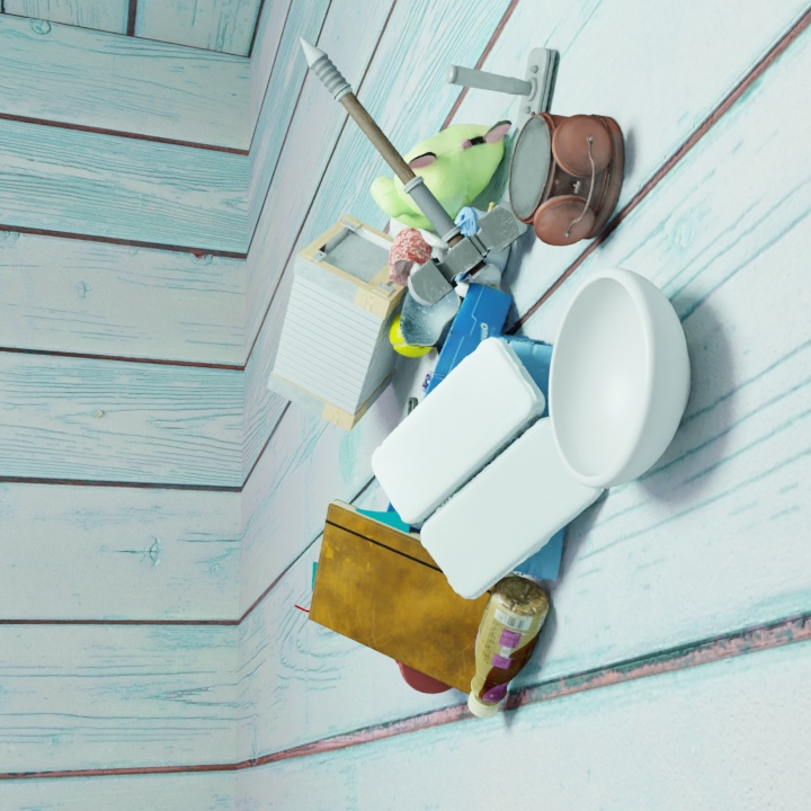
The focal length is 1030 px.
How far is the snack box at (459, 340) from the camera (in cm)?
116.6
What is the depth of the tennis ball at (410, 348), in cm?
141.8
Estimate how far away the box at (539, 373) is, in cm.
103.4
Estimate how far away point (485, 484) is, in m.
0.972
